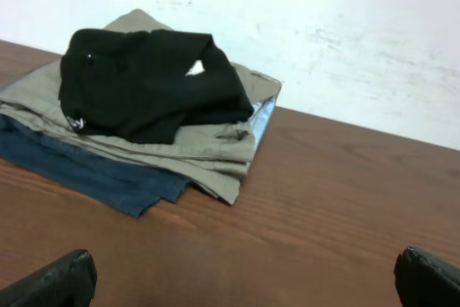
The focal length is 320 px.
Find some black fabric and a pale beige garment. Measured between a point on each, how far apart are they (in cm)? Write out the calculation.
Black fabric: at (130, 96), depth ≈ 33.4 cm
Pale beige garment: at (210, 150), depth ≈ 33.6 cm
Offset in the image plane ≈ 10.2 cm
Depth offset = 33.6 - 33.4 = 0.2 cm
Straight-line distance = √(offset in the image plane² + depth offset²) = √(10.2² + 0.2²) = 10.2 cm
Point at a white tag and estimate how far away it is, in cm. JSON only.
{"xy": [196, 70], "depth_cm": 41.4}
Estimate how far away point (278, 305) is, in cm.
26.7
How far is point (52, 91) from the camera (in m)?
0.336
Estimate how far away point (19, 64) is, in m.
0.526
